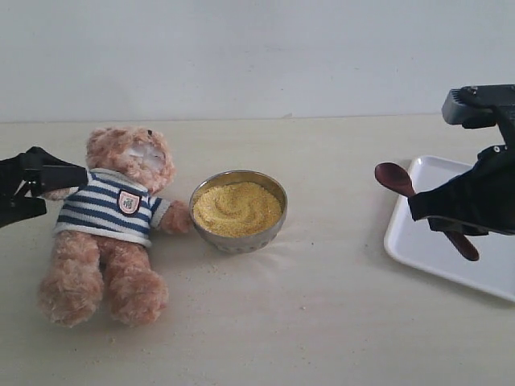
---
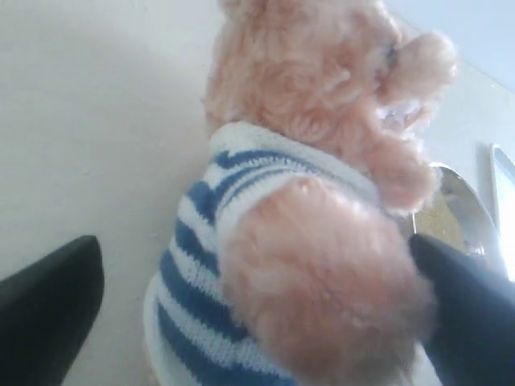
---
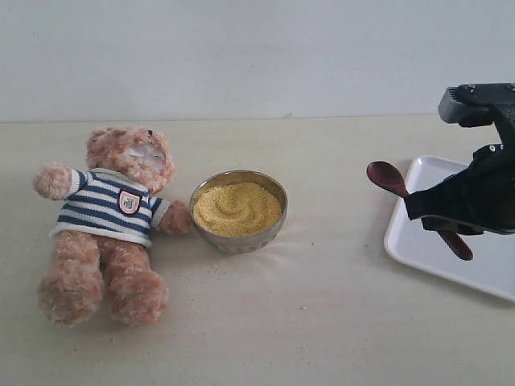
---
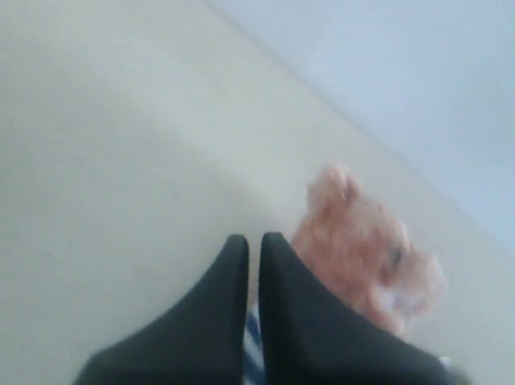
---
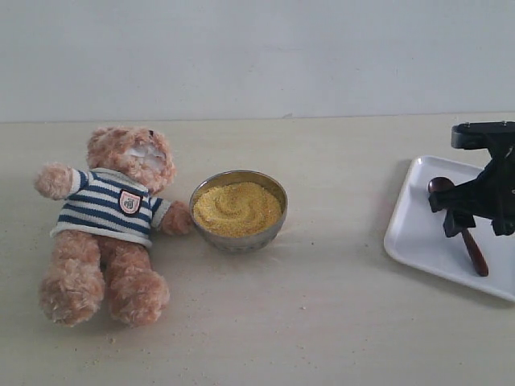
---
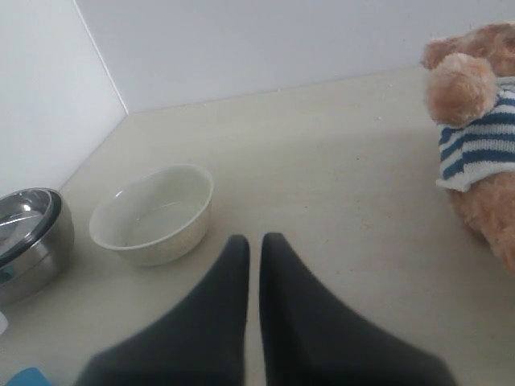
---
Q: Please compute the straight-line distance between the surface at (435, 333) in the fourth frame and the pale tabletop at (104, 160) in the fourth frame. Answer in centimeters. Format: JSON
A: {"answer_cm": 44.8}
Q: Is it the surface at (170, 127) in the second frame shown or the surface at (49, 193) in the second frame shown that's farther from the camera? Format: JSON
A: {"answer": "surface at (170, 127) in the second frame shown"}
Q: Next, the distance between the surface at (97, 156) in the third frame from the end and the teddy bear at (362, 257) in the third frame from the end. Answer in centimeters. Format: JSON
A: {"answer_cm": 23.6}
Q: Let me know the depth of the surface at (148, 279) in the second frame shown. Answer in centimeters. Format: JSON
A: {"answer_cm": 21.0}
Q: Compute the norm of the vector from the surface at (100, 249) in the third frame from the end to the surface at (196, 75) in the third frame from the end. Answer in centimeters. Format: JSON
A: {"answer_cm": 23.0}
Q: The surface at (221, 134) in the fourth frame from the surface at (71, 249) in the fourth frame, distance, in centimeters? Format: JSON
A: {"answer_cm": 19.9}
